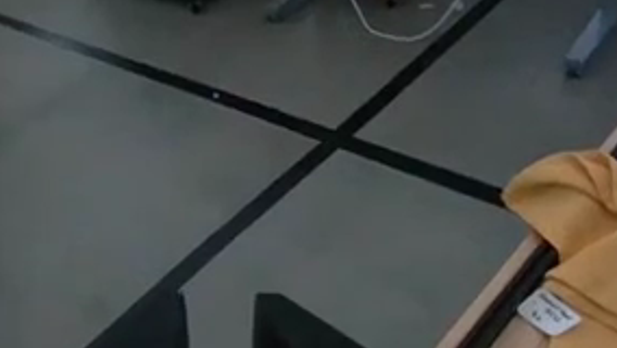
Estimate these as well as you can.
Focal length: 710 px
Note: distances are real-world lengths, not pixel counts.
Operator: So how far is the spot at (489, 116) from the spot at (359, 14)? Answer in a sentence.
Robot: The spot at (359, 14) lies at a distance from the spot at (489, 116) of about 0.93 metres.
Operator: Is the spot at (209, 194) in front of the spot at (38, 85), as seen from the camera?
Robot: yep
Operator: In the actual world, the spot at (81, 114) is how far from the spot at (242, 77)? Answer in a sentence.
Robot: As the crow flies, the spot at (81, 114) to the spot at (242, 77) is 0.68 metres.
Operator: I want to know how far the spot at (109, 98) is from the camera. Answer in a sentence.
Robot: Seen from the camera, the spot at (109, 98) lies at a depth of 2.88 metres.
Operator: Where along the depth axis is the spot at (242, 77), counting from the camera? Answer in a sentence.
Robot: The spot at (242, 77) lies at roughly 2.89 metres from the camera.
